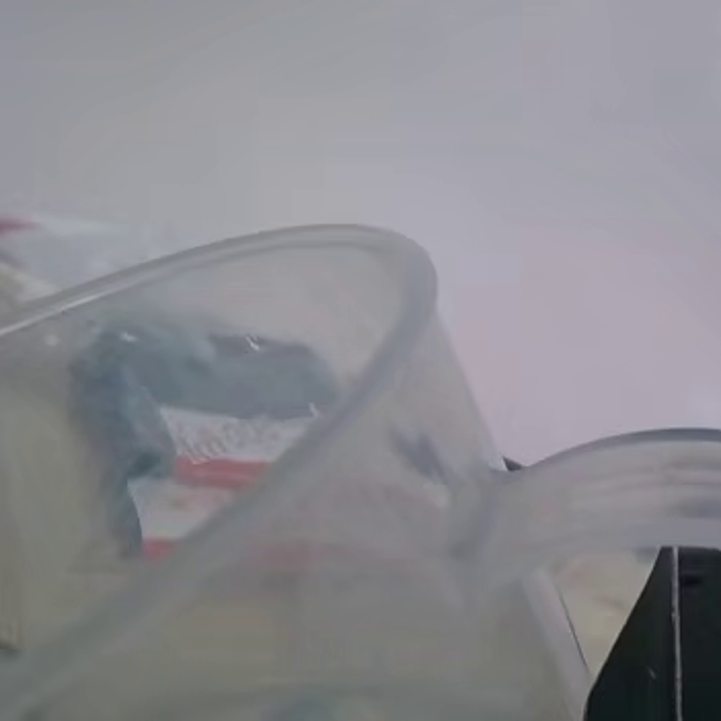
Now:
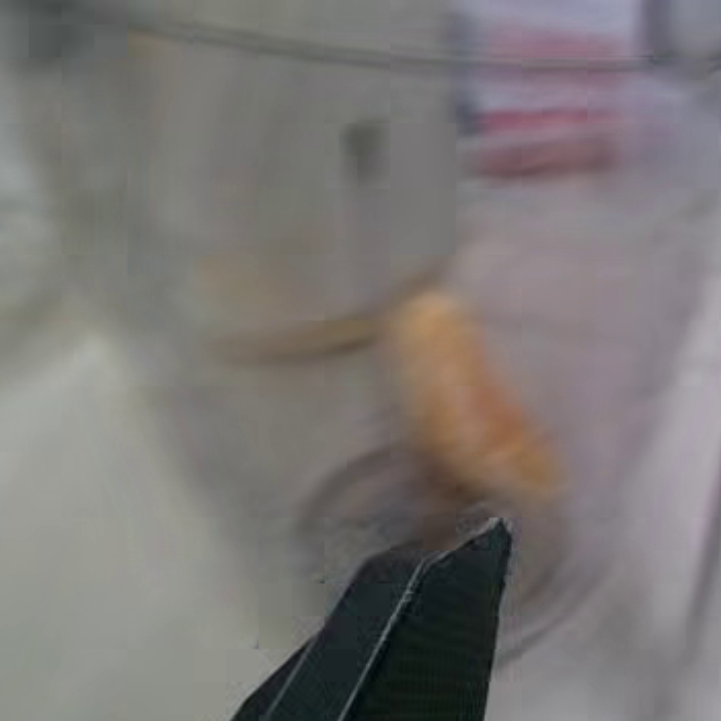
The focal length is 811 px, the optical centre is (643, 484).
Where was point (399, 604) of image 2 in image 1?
on the gripper
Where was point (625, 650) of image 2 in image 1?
out of view
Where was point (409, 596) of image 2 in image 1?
on the gripper
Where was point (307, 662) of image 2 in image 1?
on the gripper
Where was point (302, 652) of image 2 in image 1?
on the gripper
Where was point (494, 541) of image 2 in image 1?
on the gripper
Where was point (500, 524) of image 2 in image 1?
on the gripper
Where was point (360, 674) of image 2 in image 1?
on the gripper
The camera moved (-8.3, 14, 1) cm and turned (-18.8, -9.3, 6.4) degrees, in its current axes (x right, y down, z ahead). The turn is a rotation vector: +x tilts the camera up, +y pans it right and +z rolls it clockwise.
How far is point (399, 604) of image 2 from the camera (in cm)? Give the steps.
Match in image 1: it moves with the camera, so can't triangulate
Depth ≈ 6.9 cm
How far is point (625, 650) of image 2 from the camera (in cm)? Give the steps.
Match in image 1: out of view, so can't triangulate
Depth ≈ 22.1 cm
